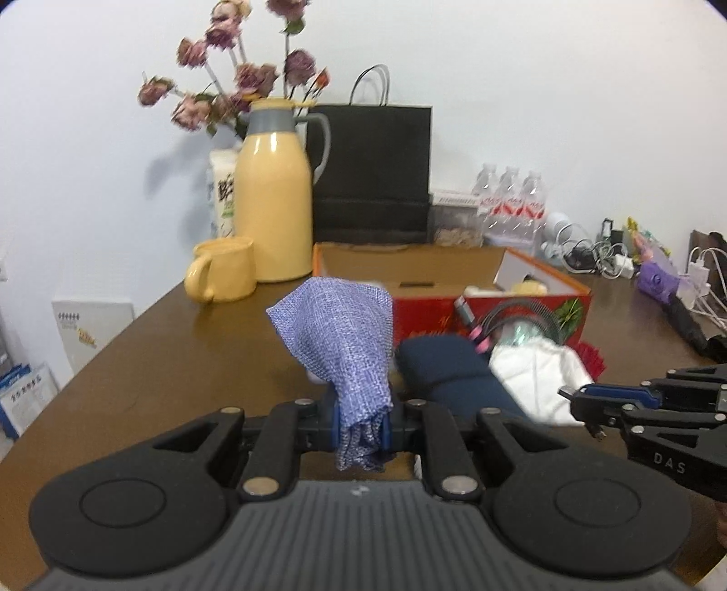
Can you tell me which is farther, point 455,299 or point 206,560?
point 455,299

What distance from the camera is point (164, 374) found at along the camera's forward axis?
0.301 m

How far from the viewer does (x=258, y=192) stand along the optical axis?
50.5cm

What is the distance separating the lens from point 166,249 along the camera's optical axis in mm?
798

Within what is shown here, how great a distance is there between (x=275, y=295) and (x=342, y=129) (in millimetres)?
367

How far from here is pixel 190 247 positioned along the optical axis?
800mm

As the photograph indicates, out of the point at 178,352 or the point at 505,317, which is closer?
the point at 505,317

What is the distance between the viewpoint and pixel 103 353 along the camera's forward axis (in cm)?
32.2

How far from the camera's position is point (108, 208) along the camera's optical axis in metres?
0.744

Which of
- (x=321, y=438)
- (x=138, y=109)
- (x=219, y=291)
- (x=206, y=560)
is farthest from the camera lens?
(x=138, y=109)

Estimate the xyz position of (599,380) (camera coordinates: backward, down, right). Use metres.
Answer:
(-0.303, 0.085, 0.265)

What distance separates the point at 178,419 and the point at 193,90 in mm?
787

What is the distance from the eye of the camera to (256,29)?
588 mm

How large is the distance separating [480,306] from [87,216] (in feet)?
3.493

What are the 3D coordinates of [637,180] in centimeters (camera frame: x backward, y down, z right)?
(-72.3, -37.5, 83.9)

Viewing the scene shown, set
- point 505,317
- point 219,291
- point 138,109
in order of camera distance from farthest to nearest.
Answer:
point 138,109
point 219,291
point 505,317

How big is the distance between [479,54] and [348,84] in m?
0.335

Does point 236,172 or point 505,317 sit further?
point 236,172

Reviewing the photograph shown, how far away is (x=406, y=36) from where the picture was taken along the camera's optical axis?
60.9cm

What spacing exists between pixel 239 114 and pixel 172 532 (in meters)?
0.677

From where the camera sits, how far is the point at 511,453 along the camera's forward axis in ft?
0.227

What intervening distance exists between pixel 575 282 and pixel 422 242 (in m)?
0.357

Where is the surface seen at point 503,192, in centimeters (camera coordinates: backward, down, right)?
(-73.7, -26.7, 34.2)
